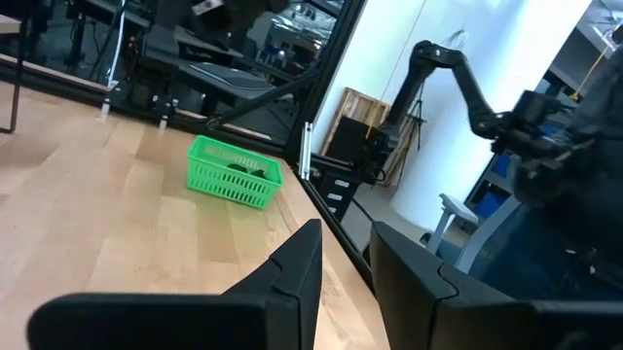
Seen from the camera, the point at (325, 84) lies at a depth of 31 inches.
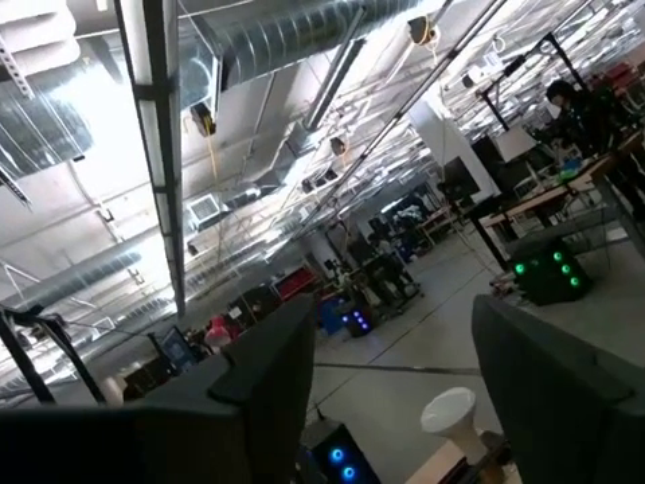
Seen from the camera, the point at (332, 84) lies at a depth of 156 inches.
